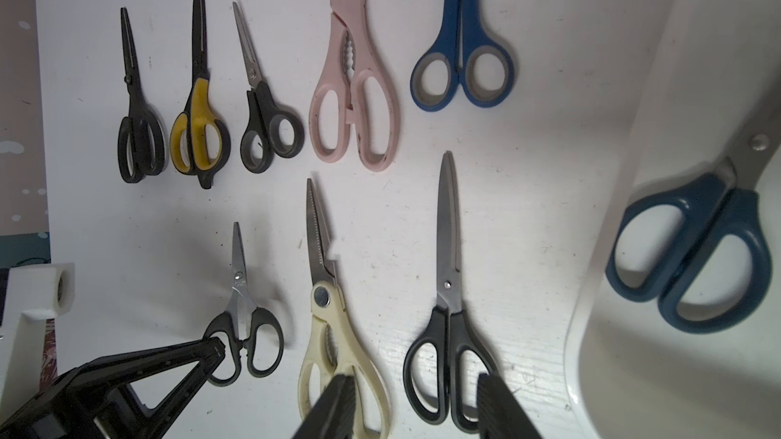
* **pre-approach fingertip alignment for the navy scissors at x=716, y=202 (cm; positive means right and down):** (+14.6, -2.1)
* **fingertips → the cream handle at x=330, y=315 (cm):** 16.6
* **required lateral move for the black handle at x=262, y=317:** left
* **end effector to the navy scissors at x=716, y=202 axial (cm):** 7.8
* **forward distance from the gripper tips along the tool axis to the black handle at x=262, y=317 (cm):** 14.4
